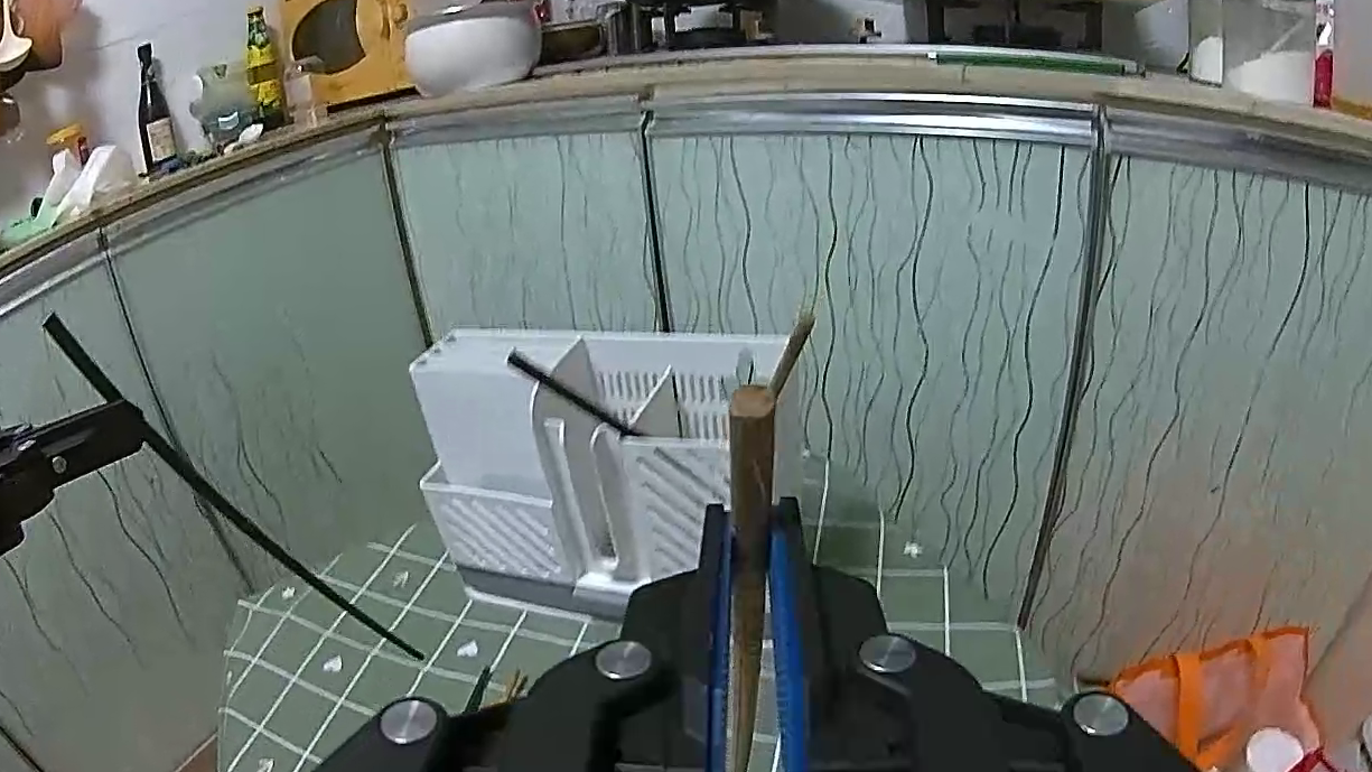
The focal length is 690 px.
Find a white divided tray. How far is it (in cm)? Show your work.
Location: (534, 492)
Edges: (590, 594), (598, 334)
Span in the image = √((598 − 590)² + (594 − 334)²) = 260 px
Actual span ≈ 16.9 cm
Distance = focal length × actual span / span in the image = 690 × 16.9 / 260 = 44.8 cm
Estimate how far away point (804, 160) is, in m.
0.63
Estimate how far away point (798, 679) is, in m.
0.08
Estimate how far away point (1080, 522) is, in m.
0.65
